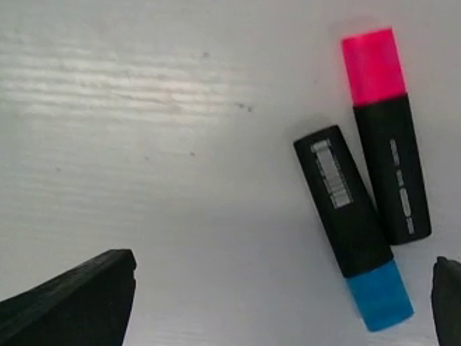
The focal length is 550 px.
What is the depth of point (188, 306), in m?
0.281
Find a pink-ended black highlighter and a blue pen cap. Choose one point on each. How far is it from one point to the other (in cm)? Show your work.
Pink-ended black highlighter: pixel (380, 100), depth ≈ 26.0 cm
Blue pen cap: pixel (377, 292), depth ≈ 27.5 cm
Offset across the image ≈ 9.3 cm
Depth offset = 27.5 − 26.0 = 1.5 cm
Distance = √(offset across the image² + depth offset²) = √(9.3² + 1.5²) = 9.4 cm
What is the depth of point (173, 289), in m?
0.279
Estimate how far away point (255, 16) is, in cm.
26.4
